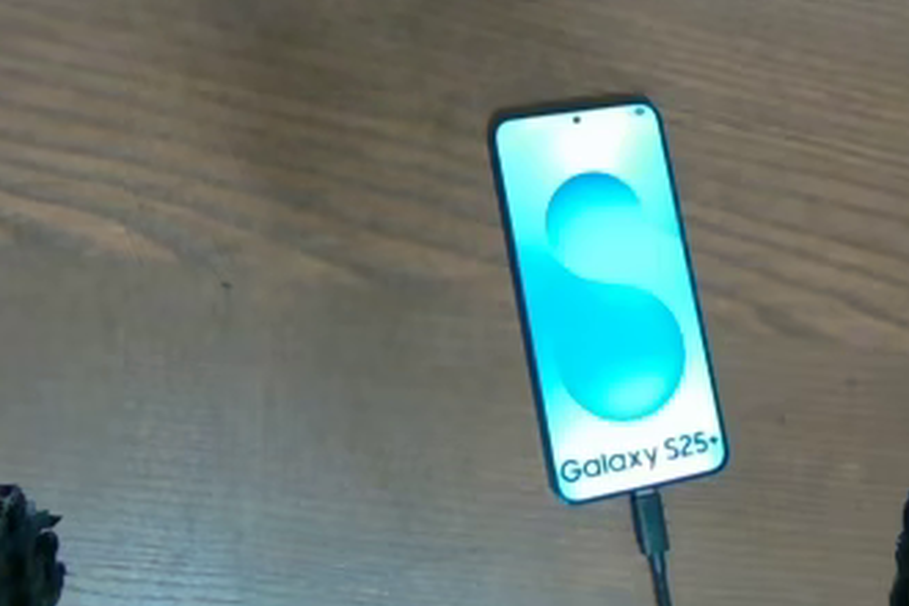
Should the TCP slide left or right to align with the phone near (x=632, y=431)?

Right.

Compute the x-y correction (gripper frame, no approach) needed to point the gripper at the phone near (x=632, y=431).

Right: 5.9 centimetres, then down: 15.5 centimetres.

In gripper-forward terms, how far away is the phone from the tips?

21.6 centimetres.

